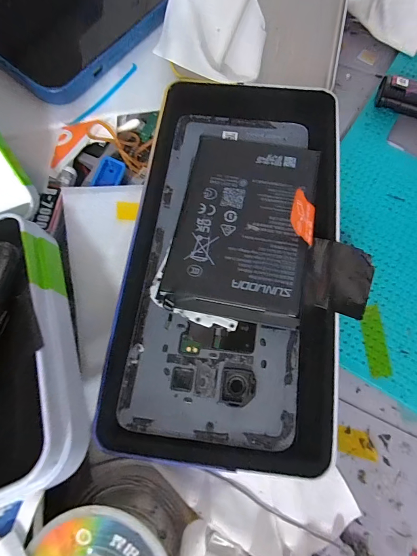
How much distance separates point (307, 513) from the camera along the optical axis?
0.419 feet

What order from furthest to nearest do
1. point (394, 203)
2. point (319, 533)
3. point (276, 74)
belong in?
point (276, 74) > point (394, 203) > point (319, 533)

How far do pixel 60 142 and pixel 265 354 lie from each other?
6.06 inches

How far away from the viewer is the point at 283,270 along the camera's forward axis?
0.14m

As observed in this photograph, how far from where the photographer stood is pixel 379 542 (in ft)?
0.41

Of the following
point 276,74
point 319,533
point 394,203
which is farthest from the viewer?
point 276,74

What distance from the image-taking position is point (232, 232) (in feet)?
0.47

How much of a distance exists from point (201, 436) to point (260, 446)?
0.077ft

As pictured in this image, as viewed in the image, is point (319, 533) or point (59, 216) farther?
point (59, 216)

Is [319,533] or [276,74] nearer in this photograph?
[319,533]

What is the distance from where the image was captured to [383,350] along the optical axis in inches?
5.46

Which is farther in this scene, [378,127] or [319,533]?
[378,127]

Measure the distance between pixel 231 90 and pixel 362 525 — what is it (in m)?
0.21

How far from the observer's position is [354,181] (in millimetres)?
161

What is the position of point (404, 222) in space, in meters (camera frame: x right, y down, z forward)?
(0.103, -0.030, 0.152)

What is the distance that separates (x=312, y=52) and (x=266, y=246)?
0.13m

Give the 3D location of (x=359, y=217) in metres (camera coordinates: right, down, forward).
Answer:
(0.080, -0.033, 0.156)

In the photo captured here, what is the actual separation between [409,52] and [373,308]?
0.17 meters

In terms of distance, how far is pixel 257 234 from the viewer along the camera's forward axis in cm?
14.2

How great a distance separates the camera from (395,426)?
0.14 m

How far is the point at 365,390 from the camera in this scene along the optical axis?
5.55 inches

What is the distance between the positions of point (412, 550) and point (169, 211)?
17.7 centimetres

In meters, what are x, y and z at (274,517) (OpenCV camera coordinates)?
(0.027, 0.094, 0.128)
